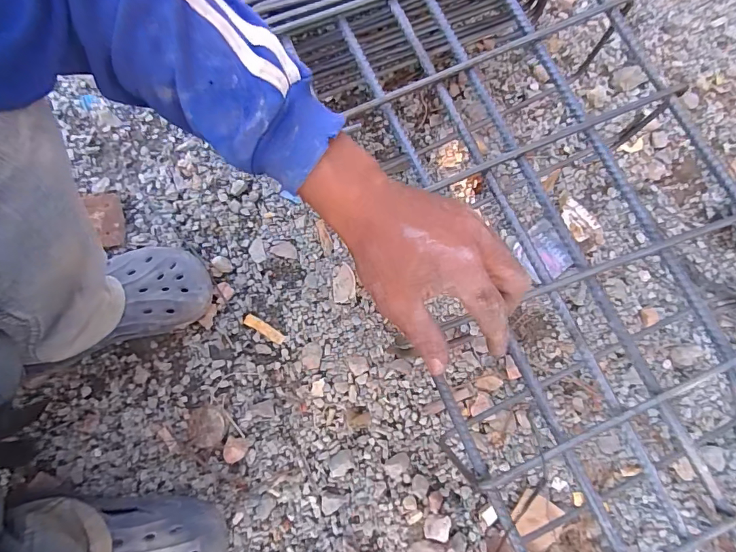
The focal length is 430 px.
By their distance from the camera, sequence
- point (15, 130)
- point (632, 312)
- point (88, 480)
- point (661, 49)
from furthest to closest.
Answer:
point (661, 49) > point (632, 312) > point (88, 480) > point (15, 130)

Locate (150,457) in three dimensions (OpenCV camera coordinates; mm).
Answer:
(-262, 218, 514)

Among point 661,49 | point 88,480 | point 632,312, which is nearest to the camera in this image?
point 88,480

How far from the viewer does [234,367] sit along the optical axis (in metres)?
0.548

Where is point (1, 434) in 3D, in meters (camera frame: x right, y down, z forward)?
(-0.304, 0.132, 0.354)

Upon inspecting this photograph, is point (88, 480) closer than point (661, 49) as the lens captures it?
Yes

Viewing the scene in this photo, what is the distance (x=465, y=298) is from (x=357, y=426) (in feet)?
1.087

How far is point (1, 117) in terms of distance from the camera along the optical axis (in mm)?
200

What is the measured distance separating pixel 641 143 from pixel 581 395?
36.9cm

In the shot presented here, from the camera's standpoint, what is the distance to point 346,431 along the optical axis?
528mm

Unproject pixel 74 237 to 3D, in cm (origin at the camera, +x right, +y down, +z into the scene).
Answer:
(-21.8, -2.9, 31.7)

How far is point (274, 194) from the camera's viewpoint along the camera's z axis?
1.950ft

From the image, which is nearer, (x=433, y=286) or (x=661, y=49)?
(x=433, y=286)

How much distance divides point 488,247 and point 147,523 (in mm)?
451

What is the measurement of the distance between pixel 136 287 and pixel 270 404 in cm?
21.3

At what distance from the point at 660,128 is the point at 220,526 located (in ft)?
2.556

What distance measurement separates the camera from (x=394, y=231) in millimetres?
258

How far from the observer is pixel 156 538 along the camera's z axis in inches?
17.50

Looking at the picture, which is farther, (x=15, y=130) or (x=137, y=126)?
(x=137, y=126)

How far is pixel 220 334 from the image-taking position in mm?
553

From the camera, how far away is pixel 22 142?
213 millimetres

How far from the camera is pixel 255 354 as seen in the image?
1.807ft

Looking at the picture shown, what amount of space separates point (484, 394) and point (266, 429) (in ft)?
0.896
